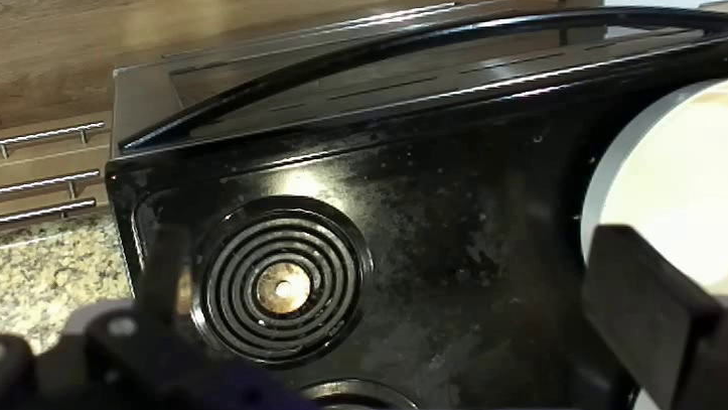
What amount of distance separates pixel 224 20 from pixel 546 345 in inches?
37.37

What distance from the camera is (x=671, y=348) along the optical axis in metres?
0.140

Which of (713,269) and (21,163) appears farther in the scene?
(21,163)

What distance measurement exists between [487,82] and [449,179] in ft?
0.357

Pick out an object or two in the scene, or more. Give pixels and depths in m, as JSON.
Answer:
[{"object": "black stove", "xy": [462, 244], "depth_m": 0.784}]

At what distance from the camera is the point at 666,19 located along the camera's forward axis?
904mm

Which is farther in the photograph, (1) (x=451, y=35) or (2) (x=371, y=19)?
(2) (x=371, y=19)

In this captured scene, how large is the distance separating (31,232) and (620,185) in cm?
58.9

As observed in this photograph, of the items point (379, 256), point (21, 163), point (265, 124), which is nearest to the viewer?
point (265, 124)

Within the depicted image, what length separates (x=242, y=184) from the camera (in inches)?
27.18

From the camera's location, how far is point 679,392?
0.140 metres

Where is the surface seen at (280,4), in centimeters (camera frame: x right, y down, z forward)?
(-17.3, -41.5, 150.8)

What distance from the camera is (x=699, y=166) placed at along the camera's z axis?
0.825m

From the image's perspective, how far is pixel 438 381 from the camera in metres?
0.828

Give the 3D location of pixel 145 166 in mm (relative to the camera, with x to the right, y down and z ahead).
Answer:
(-202, -35, 664)

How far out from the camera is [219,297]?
0.713 metres

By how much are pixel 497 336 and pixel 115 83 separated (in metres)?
0.707

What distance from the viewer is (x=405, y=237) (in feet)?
2.494
